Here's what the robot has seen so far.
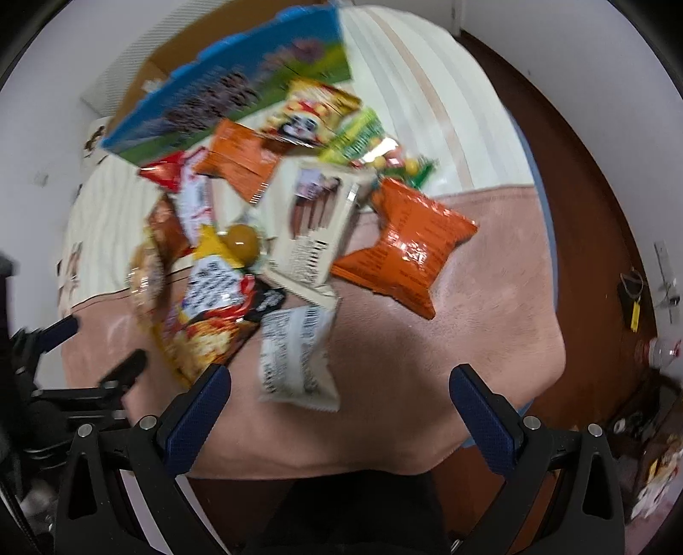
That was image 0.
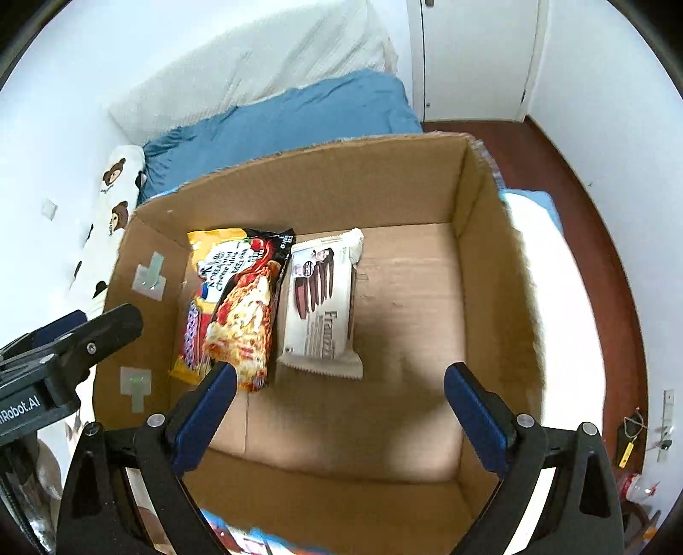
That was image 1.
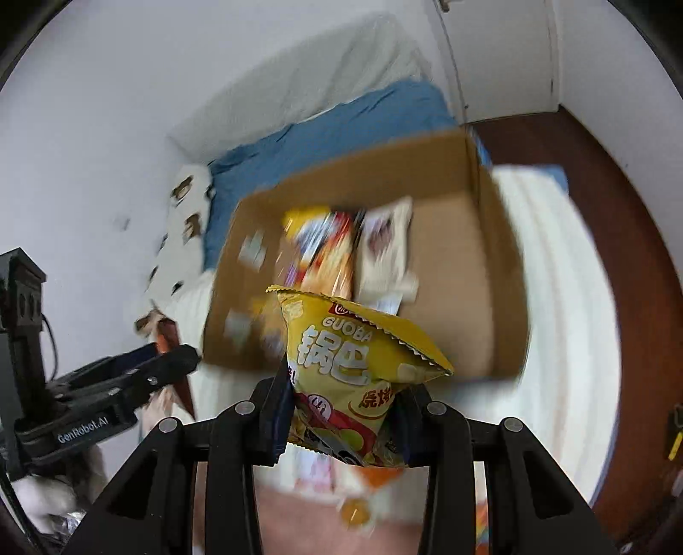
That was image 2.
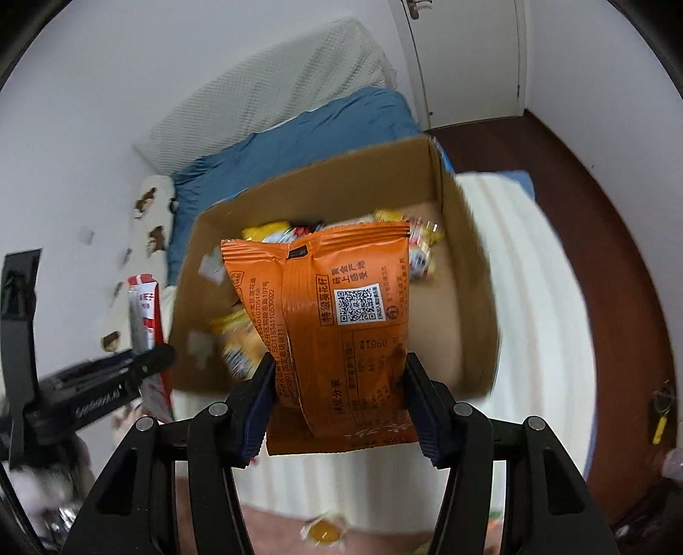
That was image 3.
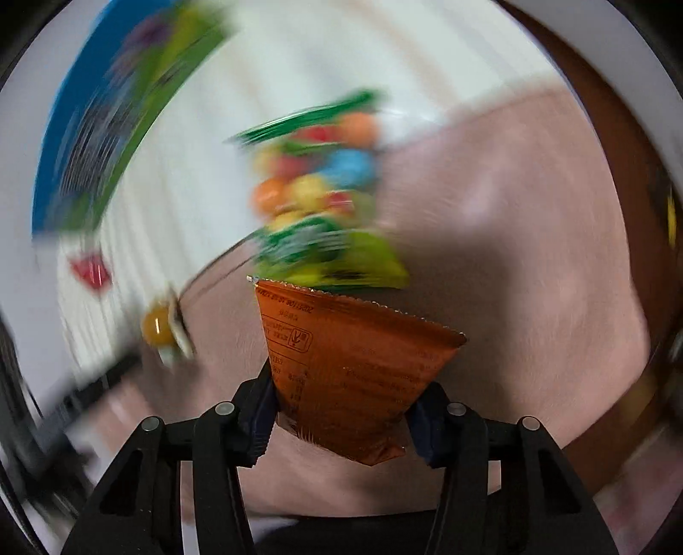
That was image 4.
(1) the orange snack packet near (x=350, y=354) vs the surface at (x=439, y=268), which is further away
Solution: surface at (x=439, y=268)
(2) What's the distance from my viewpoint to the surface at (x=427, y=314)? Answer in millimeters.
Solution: 119
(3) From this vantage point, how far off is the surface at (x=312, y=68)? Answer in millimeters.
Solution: 130
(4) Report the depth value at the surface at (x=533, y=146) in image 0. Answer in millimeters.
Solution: 929
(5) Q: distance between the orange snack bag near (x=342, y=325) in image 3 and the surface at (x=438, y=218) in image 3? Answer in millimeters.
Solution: 274
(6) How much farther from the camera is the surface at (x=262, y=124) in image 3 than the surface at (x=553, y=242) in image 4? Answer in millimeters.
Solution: 1144
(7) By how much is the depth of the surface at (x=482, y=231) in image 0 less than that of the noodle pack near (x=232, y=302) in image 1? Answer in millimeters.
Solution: 59
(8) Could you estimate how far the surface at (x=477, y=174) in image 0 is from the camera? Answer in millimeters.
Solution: 154
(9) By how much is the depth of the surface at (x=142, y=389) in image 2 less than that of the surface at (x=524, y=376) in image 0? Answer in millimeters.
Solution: 52
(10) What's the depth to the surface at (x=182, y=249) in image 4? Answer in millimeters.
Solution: 184
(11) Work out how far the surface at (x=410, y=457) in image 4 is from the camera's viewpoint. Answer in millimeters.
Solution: 139
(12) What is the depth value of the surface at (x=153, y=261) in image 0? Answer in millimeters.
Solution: 215
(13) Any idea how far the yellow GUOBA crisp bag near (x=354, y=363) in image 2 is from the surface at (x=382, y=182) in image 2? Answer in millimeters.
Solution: 302
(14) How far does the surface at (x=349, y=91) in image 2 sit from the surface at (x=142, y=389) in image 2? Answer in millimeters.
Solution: 1555
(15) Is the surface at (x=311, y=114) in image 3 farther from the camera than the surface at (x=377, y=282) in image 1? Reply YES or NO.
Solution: YES
